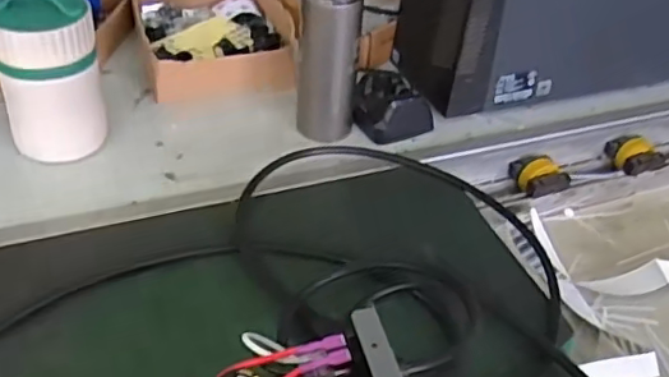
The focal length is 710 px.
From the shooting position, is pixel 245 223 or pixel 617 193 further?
pixel 617 193

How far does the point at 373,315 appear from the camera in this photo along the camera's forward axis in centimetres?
39.3

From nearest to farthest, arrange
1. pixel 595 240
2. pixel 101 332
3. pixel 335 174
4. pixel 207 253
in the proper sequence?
pixel 101 332 → pixel 207 253 → pixel 335 174 → pixel 595 240

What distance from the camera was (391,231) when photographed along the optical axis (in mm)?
698

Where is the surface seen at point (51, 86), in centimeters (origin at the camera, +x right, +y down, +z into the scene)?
(-27.4, -9.9, 69.7)

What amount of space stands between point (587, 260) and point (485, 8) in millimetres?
305

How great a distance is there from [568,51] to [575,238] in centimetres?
33.7

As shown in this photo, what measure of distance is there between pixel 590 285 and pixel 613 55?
41.1 cm

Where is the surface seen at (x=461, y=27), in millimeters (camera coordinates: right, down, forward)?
(142, -180, 789)

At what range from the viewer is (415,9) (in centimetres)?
88.8

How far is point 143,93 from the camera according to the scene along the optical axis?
2.817ft

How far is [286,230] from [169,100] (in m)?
0.269

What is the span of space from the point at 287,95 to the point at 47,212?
0.986 feet

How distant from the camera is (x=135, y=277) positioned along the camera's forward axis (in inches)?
23.76

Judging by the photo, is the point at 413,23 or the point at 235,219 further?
the point at 413,23

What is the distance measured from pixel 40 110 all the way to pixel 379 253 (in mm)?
361

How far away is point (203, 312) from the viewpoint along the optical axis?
58.5cm

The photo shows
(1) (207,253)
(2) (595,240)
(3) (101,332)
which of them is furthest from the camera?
(2) (595,240)

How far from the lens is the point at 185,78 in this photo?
843 millimetres

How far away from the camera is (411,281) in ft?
1.965

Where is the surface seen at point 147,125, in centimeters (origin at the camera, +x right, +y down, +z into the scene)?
(-21.1, -7.1, 80.8)

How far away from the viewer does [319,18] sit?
2.398 ft
